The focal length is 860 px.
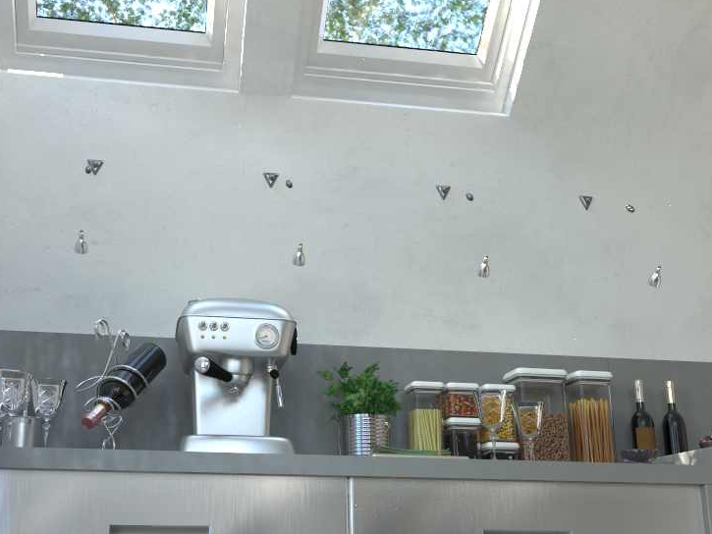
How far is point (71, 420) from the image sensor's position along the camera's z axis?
2506mm

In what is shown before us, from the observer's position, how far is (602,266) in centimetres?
313

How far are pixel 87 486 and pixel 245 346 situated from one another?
59 cm

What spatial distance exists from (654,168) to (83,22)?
2093 mm

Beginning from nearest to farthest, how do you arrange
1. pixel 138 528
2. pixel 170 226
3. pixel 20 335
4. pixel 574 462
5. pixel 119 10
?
pixel 138 528 → pixel 574 462 → pixel 20 335 → pixel 170 226 → pixel 119 10

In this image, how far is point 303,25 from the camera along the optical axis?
304 cm

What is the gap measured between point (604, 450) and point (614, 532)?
0.54m

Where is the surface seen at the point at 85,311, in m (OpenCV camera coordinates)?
(-0.85, 0.14, 2.64)

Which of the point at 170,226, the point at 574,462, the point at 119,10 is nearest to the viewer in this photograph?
the point at 574,462

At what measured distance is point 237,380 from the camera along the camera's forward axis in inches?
92.6

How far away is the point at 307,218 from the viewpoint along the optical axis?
2923 millimetres

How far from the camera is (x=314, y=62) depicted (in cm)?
316

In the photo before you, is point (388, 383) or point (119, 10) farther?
point (119, 10)

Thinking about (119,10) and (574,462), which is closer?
(574,462)

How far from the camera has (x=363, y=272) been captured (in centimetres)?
291

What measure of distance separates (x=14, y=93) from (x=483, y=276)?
163cm

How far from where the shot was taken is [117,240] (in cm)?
274

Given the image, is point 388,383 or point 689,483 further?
point 388,383

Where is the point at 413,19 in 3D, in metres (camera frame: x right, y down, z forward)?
(0.21, -0.87, 3.19)

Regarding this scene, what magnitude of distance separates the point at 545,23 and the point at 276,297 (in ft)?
4.34

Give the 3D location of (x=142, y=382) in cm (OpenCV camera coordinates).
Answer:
(-59, 31, 229)

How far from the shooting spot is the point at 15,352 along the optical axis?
253 cm

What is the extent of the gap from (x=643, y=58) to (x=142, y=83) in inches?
69.0
